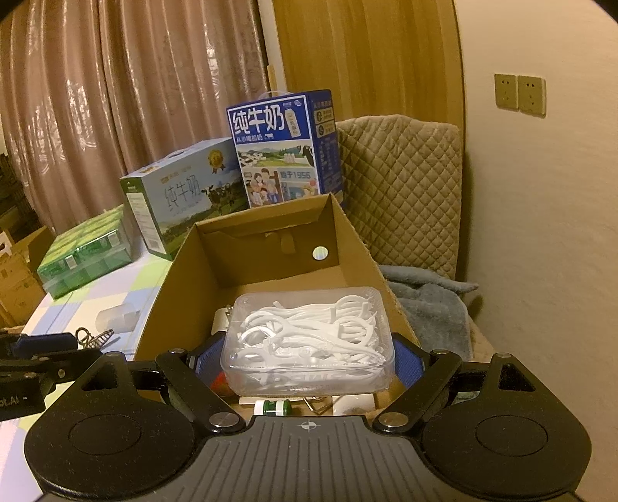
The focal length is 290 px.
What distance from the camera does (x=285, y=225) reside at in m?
0.41

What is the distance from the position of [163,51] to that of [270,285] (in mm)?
1442

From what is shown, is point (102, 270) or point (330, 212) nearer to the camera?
point (330, 212)

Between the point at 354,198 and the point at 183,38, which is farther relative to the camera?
the point at 183,38

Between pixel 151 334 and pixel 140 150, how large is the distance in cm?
143.9

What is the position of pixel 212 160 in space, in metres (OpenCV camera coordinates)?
(-0.223, -0.246, 0.607)

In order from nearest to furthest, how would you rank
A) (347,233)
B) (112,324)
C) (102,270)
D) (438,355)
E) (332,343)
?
(438,355)
(332,343)
(347,233)
(112,324)
(102,270)

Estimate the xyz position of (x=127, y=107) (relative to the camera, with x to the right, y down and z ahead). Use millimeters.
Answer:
(-943, -825, 1103)

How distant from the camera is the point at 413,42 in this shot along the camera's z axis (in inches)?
21.09

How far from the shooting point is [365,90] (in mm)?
602

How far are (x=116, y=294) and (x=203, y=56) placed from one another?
4.037ft

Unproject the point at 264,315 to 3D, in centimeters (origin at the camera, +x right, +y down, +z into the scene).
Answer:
(-2.2, 2.3, 13.6)

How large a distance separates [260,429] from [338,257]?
1.365 feet

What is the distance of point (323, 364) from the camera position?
112 mm

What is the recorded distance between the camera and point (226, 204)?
67.7 cm

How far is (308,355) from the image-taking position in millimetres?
116

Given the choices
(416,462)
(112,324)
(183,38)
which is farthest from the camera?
(183,38)

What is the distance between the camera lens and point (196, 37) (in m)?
1.01

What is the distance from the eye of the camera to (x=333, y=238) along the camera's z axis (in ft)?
1.46

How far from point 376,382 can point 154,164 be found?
62.1cm

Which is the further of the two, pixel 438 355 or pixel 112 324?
pixel 112 324

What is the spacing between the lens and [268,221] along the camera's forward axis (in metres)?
0.41

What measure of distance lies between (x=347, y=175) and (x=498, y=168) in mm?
404
